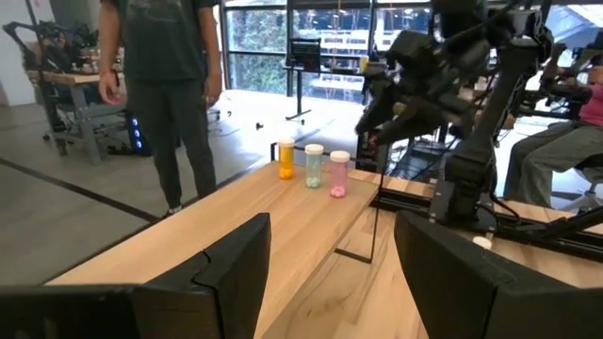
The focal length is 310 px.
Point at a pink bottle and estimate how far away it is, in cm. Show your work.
Pixel: (340, 155)
Edges: (340, 151), (340, 197)
Apparent span = 197 − 151 = 46 px
Real span ≈ 6.5 cm
Depth = focal length × real span / apparent span = 310 × 6.5 / 46 = 43.8 cm
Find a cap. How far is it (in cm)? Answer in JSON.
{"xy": [285, 142], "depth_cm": 45.5}
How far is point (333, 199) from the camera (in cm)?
42.6
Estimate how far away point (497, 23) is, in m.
0.393
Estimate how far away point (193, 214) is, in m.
0.383
